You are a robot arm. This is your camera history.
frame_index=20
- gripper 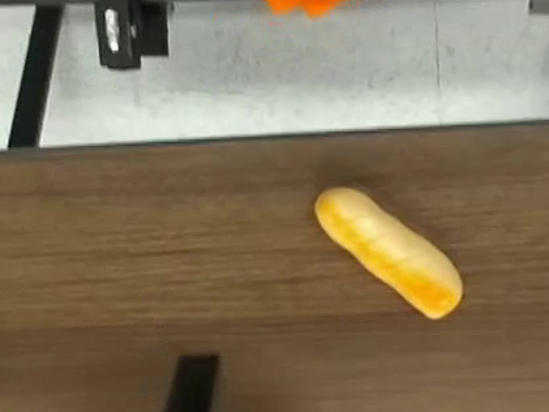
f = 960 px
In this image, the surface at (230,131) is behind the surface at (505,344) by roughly 25.4 in.
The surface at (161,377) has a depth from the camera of 22.6 in.
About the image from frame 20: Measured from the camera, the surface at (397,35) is 45.9 in away.
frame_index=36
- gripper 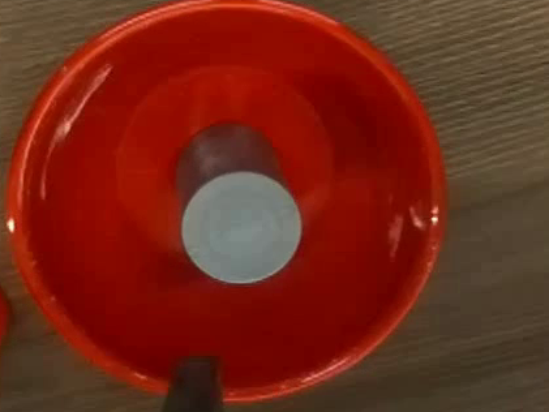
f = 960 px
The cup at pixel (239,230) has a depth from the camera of 13.3 in.
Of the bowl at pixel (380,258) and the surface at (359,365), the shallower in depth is the bowl at pixel (380,258).
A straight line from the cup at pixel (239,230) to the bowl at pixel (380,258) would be 2.5 in long.
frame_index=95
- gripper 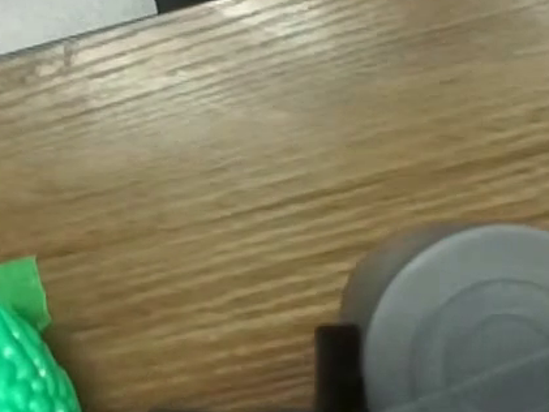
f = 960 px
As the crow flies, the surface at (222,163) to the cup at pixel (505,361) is 5.9 in.
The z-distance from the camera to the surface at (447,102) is 10.8 in.
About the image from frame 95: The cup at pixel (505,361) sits 5.6 in from the camera.
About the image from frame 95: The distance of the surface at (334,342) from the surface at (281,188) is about 4.9 in.
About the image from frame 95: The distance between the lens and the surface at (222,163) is 11.0 in.
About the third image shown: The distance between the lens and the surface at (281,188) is 10.9 in.
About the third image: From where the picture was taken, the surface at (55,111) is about 11.2 in away.
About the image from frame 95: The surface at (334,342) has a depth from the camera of 6.2 in.
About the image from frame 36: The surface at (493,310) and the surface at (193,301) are 5.5 in apart.
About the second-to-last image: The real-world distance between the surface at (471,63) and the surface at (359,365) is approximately 5.8 in.
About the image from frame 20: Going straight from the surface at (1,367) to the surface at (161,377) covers 3.8 in.
